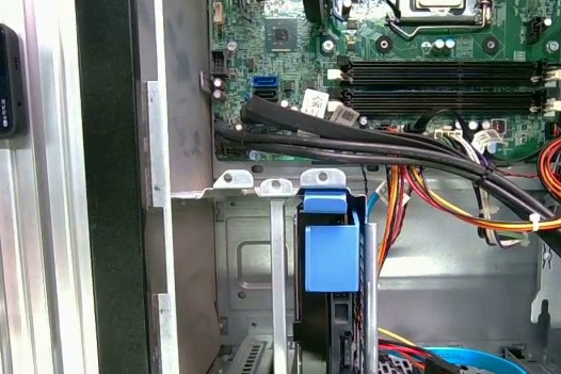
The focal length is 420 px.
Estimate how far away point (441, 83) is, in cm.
29.3
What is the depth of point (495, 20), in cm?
29.4
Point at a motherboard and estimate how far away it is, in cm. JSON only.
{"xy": [398, 42], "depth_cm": 29.4}
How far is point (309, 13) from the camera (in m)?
0.254
